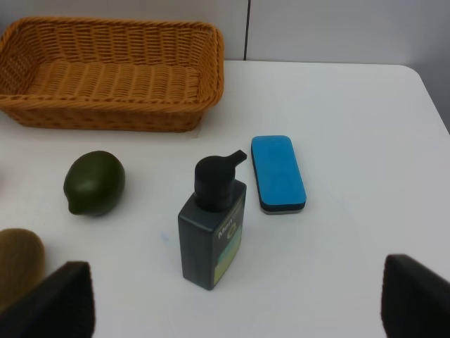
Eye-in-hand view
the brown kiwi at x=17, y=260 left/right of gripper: left
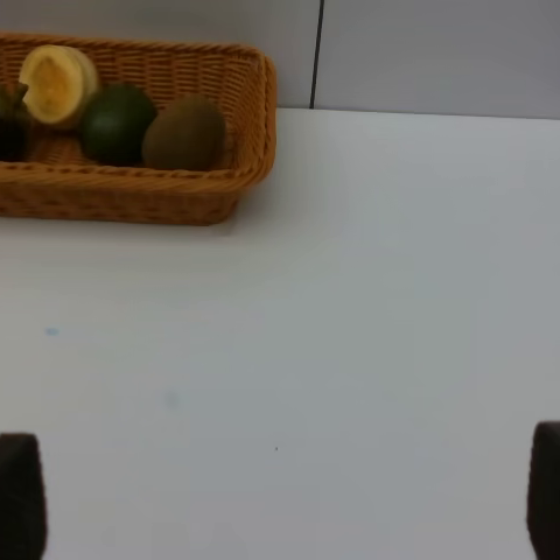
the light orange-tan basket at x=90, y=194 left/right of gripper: left
